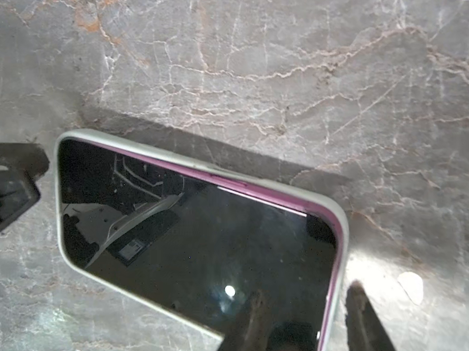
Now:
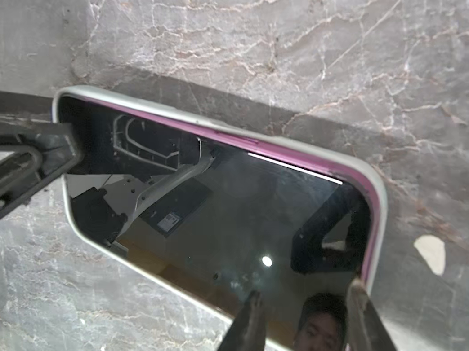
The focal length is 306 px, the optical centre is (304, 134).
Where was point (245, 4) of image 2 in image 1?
[260, 75]
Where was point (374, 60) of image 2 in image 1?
[369, 133]
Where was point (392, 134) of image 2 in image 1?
[382, 192]
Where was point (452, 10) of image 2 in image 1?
[429, 101]
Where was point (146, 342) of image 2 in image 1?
out of view
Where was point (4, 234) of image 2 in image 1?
out of view
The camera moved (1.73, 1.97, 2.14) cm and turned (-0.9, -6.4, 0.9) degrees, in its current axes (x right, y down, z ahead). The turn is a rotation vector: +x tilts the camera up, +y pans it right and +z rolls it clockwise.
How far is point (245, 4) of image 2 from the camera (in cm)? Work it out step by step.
Same point in image 1: (260, 75)
Lens distortion: small, but non-square pixels can throw off triangulation
Depth by eye: about 11.5 cm
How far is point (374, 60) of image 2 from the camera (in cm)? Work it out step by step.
Same point in image 1: (369, 133)
Lens distortion: small, but non-square pixels can throw off triangulation
Depth by eye: about 9.9 cm
